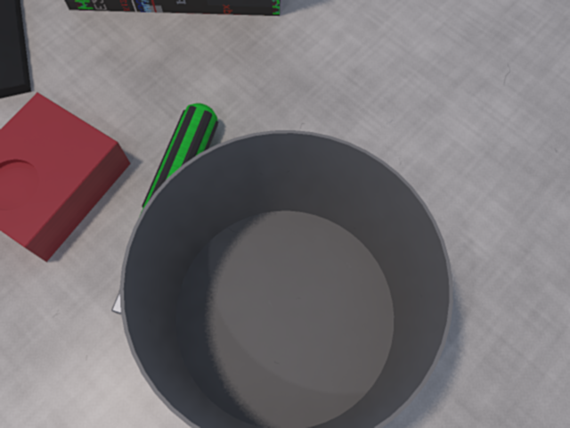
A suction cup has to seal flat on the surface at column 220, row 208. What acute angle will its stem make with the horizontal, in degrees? about 5 deg
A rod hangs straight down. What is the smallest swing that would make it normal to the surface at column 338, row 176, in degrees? about 86 deg
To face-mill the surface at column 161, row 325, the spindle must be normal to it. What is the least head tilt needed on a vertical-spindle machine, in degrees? about 85 deg
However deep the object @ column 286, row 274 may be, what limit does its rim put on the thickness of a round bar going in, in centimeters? about 11.9 cm
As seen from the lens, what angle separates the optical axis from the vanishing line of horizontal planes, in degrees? about 68 deg
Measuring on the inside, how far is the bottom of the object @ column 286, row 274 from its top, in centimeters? about 7.2 cm
